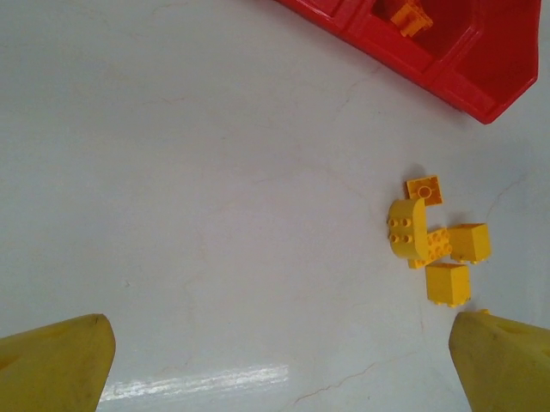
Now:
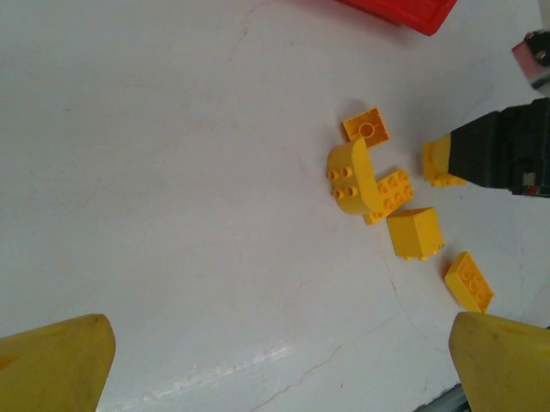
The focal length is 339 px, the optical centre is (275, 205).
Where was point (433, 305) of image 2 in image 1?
hidden
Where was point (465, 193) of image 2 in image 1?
[491, 259]
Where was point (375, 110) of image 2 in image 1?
[435, 177]
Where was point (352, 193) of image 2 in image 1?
[408, 240]
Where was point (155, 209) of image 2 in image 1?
[265, 222]
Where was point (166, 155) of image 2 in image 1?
[279, 183]
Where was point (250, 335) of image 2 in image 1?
[311, 336]
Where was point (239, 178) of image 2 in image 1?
[325, 210]
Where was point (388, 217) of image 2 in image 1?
[427, 266]
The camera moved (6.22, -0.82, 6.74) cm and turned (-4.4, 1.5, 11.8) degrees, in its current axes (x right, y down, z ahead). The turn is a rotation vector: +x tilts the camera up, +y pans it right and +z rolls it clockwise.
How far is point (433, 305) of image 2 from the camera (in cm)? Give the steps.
In image 1: hidden, so can't triangulate
Depth by eye ≈ 34.3 cm
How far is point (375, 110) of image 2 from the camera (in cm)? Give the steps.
In image 1: (435, 177)
Lens distortion: small
With the camera's turn undone = (435, 177) rotated by (4.4, -1.5, -11.8) degrees = (415, 120)
Shift in x = 415 − 375 = 40 px
Pixels from centre = 415 − 275 = 140 px
Depth = (focal length × move right − pixels from centre × move ahead) ÷ shift = (339 × 6.22 − 140 × 6.74) ÷ 40 = (2108.58 − 943.6) ÷ 40 = 1164.98 ÷ 40 = 29.1 cm
